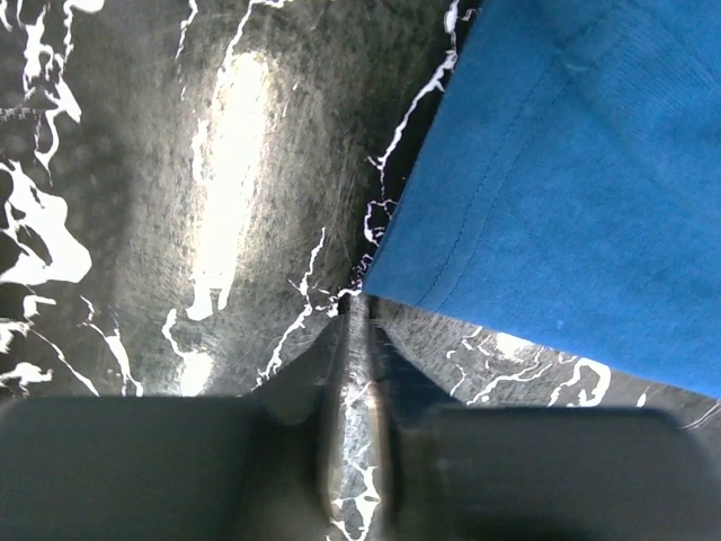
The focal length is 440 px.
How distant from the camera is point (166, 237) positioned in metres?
0.137

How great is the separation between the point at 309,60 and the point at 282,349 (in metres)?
0.095

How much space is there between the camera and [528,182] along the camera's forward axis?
0.405 feet

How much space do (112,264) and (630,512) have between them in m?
0.152

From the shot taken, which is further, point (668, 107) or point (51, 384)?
point (51, 384)

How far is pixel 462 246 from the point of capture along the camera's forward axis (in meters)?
0.133

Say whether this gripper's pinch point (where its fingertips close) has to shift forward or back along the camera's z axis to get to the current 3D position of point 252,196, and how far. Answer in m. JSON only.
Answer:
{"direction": "back", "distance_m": 0.019}

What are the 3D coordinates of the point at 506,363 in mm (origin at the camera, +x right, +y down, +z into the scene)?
(53, 33, 161)

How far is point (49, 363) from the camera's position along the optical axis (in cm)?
16.2

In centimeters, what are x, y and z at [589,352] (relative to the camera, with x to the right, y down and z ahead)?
(7.8, 2.7, 15.0)

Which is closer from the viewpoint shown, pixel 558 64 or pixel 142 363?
pixel 558 64

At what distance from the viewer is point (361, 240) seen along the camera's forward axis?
0.451 ft

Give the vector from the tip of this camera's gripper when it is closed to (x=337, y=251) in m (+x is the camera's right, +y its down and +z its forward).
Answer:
(-0.006, -0.026, -0.010)

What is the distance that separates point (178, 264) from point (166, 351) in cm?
3.8

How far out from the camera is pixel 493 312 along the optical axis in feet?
0.471

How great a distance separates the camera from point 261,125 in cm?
12.1

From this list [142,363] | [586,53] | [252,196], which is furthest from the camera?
[142,363]

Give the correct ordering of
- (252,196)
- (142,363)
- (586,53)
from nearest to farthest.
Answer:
(586,53) → (252,196) → (142,363)

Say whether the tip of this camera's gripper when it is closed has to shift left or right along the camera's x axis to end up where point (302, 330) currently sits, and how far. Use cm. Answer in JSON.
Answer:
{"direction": "left", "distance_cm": 1.9}

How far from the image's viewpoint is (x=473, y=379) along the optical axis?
0.539ft

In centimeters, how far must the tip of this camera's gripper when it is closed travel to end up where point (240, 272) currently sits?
4.3

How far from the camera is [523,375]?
0.163 m

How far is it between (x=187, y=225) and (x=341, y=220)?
0.157ft

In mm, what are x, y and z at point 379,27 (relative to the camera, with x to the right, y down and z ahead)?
(4, -62, 109)

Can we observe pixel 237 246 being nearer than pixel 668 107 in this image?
No

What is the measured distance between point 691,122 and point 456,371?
0.103 m
